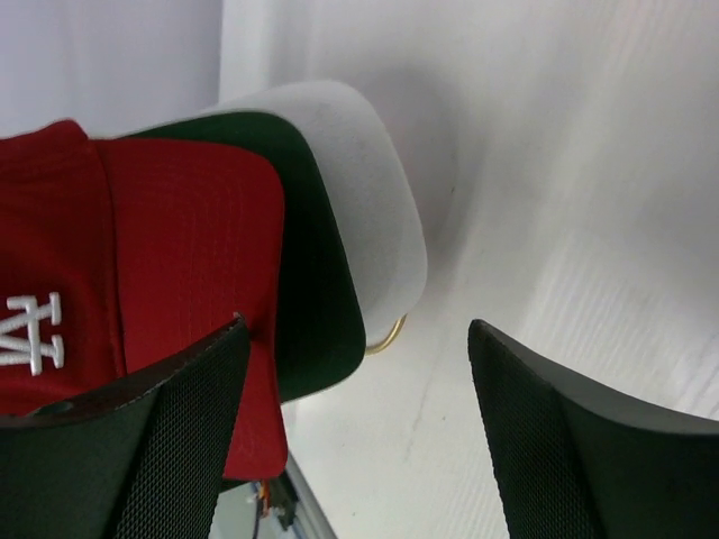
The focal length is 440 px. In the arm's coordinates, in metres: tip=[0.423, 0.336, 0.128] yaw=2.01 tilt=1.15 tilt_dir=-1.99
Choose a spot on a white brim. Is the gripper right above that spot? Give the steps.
White brim: pixel (376, 192)
Spot straight below the gripper: (557, 288)
Offset right in the image ≈ -0.060 m
Offset up in the image ≈ 0.048 m
Image right, in the arm's axes = (cos(yaw), sin(yaw)) = (cos(2.01), sin(2.01)) = (-0.425, 0.905)
Image up, in the arm's axes = (-sin(yaw), cos(yaw)) = (-0.905, -0.425)
Move = offset right * image right + offset up * image up = -0.060 * (-0.425, 0.905) + 0.048 * (-0.905, -0.425) = (-0.018, -0.075) m
New position = tip + move = (0.423, 0.336) + (-0.018, -0.075) = (0.405, 0.261) m
Length of the move = sqrt((-0.018)^2 + (-0.075)^2) = 0.077 m
Lined up (within 0.02 m)? 0.077 >= 0.02, so no
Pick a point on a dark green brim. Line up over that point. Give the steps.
Dark green brim: pixel (315, 224)
Spot straight below the gripper: (557, 288)
Offset right in the image ≈ -0.053 m
Offset up in the image ≈ 0.033 m
Image right, in the arm's axes = (cos(yaw), sin(yaw)) = (cos(2.01), sin(2.01)) = (-0.425, 0.905)
Image up, in the arm's axes = (-sin(yaw), cos(yaw)) = (-0.905, -0.425)
Move = offset right * image right + offset up * image up = -0.053 * (-0.425, 0.905) + 0.033 * (-0.905, -0.425) = (-0.007, -0.062) m
New position = tip + move = (0.423, 0.336) + (-0.007, -0.062) = (0.416, 0.274) m
Length of the move = sqrt((-0.007)^2 + (-0.062)^2) = 0.062 m
Lined up before moving (within 0.02 m)? 0.062 >= 0.02, so no
